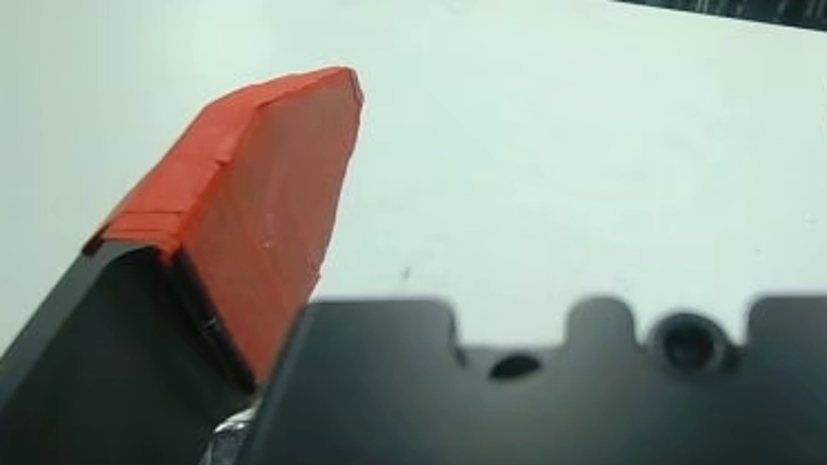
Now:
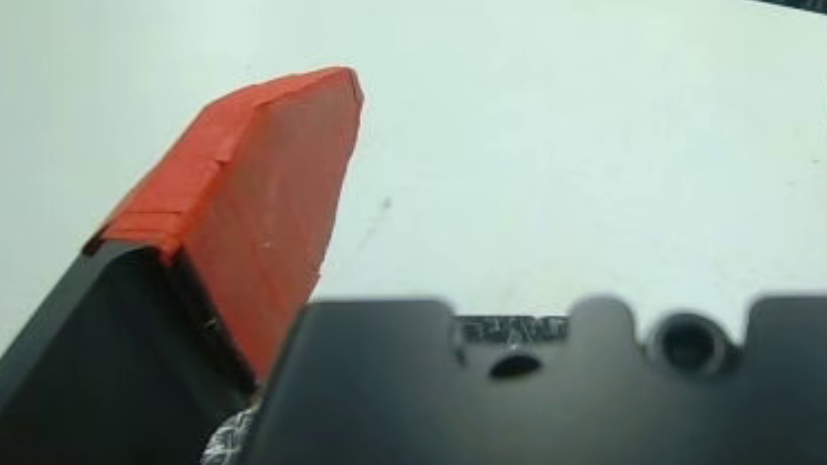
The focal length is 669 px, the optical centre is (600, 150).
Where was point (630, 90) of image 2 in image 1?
[639, 128]
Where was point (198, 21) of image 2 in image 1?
[203, 84]
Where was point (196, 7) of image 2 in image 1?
[201, 70]
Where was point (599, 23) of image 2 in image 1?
[603, 58]
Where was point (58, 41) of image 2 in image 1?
[64, 116]
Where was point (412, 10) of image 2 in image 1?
[416, 57]
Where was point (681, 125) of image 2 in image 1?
[692, 164]
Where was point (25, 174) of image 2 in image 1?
[34, 265]
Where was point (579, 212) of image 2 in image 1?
[595, 267]
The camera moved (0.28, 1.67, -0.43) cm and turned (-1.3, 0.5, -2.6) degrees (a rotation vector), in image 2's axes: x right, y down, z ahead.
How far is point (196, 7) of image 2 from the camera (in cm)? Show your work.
Match in image 1: (201, 70)
Lens distortion: small
With the camera's turn undone = (201, 70) rotated by (1.3, -0.5, 2.6) degrees = (196, 36)
Shift in y = 36 - 7 = 29 px
Pixels from centre = 36 - 150 = -114 px
Depth = (focal length * move down - pixels from centre * move ahead) / shift = (669 * 1.67 - (-114) * (-0.43)) / 29 = (1117.23 - 49.02) / 29 = 1068.21 / 29 = 36.8 cm
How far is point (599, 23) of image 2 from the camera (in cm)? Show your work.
Match in image 1: (603, 58)
Lens distortion: small
With the camera's turn undone = (603, 58) rotated by (1.3, -0.5, 2.6) degrees = (602, 43)
Shift in y = 43 - 23 = 20 px
Pixels from centre = 43 - 150 = -107 px
Depth = (focal length * move down - pixels from centre * move ahead) / shift = (669 * 1.67 - (-107) * (-0.43)) / 20 = (1117.23 - 46.01) / 20 = 1071.22 / 20 = 53.6 cm
